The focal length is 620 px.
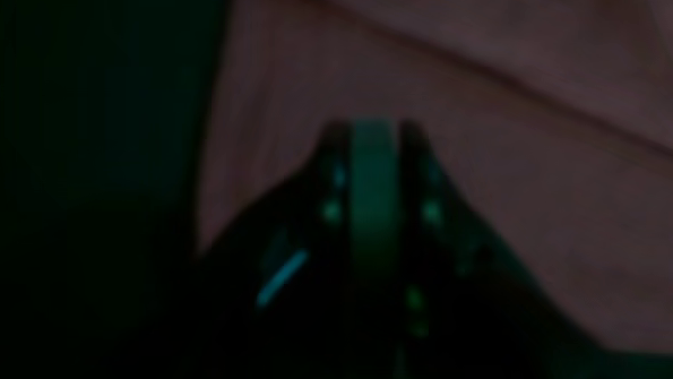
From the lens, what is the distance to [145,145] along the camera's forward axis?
0.20 m

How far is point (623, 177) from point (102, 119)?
199 millimetres

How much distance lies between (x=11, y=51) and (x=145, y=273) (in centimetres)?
7.6

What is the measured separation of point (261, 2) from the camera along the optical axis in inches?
7.92

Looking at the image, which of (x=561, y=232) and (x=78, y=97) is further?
(x=561, y=232)

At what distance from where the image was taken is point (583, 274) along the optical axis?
246mm

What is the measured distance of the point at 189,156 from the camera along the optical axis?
7.83 inches

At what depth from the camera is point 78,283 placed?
0.19 m

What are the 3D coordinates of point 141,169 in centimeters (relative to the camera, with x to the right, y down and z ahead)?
(-6.0, -0.6, 19.5)

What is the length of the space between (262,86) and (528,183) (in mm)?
108

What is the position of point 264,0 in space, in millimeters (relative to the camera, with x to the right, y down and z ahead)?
(-23, -61, 201)

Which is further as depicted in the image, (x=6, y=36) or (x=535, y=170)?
(x=535, y=170)

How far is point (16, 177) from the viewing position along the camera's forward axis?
186mm

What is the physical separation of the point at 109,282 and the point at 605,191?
19.0 cm

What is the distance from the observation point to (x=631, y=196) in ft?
0.82

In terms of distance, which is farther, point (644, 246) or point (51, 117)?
point (644, 246)

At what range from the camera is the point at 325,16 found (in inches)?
8.18

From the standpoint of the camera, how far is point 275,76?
0.20m

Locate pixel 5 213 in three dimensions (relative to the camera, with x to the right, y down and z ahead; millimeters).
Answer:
(-98, 7, 186)

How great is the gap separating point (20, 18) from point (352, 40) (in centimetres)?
10.1

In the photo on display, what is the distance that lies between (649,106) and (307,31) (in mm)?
147
